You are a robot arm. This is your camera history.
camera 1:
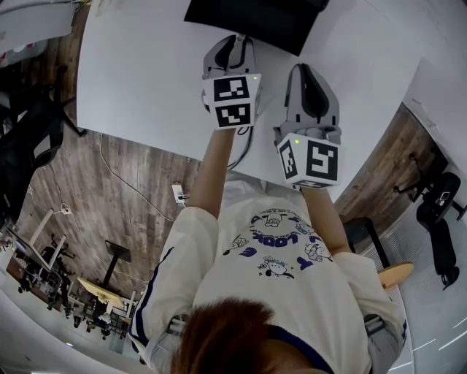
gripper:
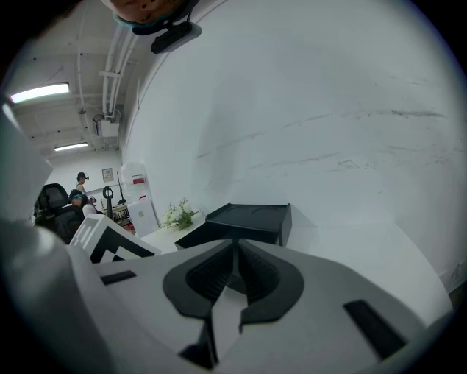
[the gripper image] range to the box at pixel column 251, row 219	29.4 cm
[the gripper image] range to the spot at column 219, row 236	32.8 cm
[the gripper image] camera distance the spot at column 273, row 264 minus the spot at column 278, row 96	-19.5 cm
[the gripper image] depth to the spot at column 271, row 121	29.0 cm
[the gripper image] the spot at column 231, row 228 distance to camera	28.4 cm
